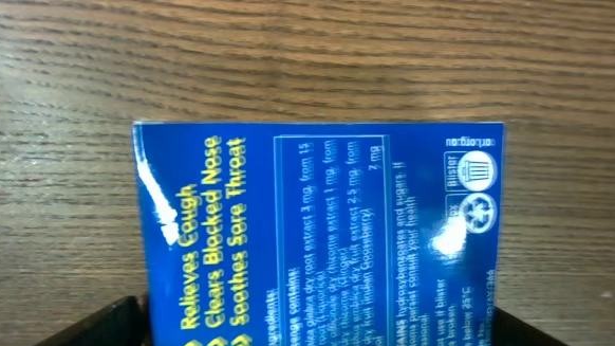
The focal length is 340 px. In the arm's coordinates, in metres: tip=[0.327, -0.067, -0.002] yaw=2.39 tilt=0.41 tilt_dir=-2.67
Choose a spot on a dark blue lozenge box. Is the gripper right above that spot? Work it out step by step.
Dark blue lozenge box: pixel (319, 254)
Where the gripper would land: (310, 315)
Error right in the picture ≈ 0.000 m
Error up in the picture ≈ 0.021 m
Picture right, in the arm's axes = (cos(yaw), sin(yaw)) = (cos(2.39), sin(2.39)) = (-0.731, 0.683)
Picture up, in the arm's axes = (-sin(yaw), cos(yaw)) = (-0.683, -0.731)
Move = error right · picture right + error up · picture up = 0.000 · (-0.731, 0.683) + 0.021 · (-0.683, -0.731) = (-0.014, -0.015) m
Target = tip + move = (0.327, -0.067) + (-0.014, -0.015) = (0.313, -0.082) m
Distance to move = √((-0.014)² + (-0.015)²) = 0.021 m
Lined up (within 0.02 m)? 0.021 ≥ 0.02, so no
